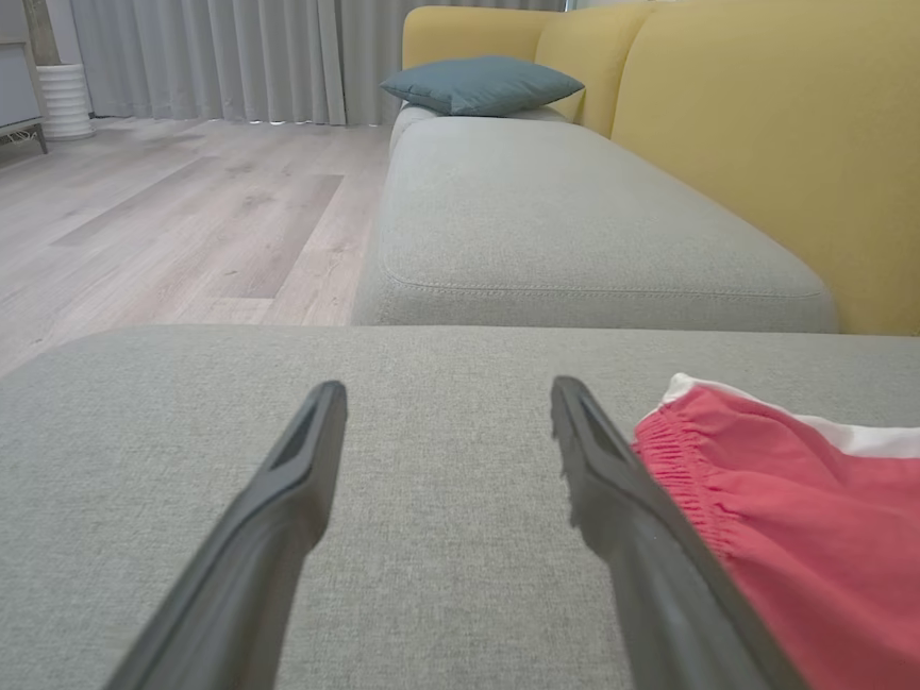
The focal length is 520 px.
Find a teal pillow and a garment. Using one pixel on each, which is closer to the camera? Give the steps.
Teal pillow: at (490, 86), depth ≈ 150.3 cm
Garment: at (916, 543), depth ≈ 15.3 cm
Depths: 15.3 < 150.3
Closer: garment
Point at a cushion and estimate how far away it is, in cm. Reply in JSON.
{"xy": [542, 233], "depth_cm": 61.6}
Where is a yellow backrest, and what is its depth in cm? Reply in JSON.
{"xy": [887, 111], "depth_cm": 57.2}
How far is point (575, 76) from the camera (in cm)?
174.1
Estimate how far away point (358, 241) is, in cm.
158.7
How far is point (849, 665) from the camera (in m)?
0.143
